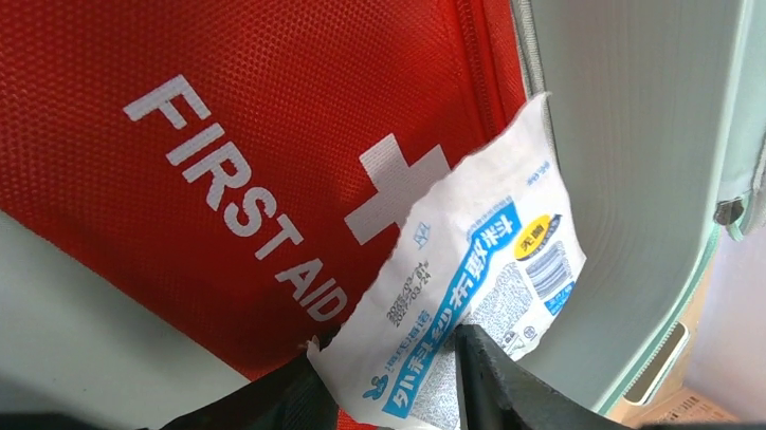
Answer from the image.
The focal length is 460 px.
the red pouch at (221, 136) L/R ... left
